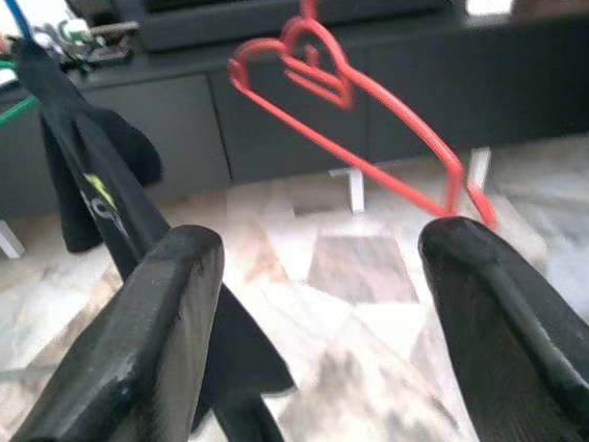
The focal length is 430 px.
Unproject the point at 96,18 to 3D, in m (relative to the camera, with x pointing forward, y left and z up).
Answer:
(1.132, 0.529, 0.542)

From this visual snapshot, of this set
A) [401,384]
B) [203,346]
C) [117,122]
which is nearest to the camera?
[203,346]

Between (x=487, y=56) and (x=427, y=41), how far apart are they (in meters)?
0.161

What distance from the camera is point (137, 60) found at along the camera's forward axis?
1.050 meters

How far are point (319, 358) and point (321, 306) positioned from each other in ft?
0.491

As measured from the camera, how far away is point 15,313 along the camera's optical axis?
1.212 m

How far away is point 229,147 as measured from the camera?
1.096m

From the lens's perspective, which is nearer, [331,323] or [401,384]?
[401,384]

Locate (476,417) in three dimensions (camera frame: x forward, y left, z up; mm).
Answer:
(76, -33, -36)

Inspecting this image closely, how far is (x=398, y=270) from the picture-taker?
115.6 centimetres

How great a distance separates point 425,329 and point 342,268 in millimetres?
280

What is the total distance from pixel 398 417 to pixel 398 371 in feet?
0.333

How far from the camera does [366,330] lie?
1.025m

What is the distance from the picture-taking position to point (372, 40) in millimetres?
953

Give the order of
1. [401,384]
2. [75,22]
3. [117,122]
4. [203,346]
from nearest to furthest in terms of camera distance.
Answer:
[203,346] < [117,122] < [401,384] < [75,22]

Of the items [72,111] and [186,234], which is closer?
[186,234]

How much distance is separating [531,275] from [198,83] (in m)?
0.997

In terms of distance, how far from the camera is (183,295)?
0.069 m

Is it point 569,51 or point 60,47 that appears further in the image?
point 60,47

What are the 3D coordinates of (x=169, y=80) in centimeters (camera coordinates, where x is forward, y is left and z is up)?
(96.8, 28.5, 32.0)

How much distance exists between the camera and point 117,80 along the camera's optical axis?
38.08 inches

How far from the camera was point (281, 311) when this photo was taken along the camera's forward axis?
1099 mm

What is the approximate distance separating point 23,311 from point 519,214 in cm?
147.6
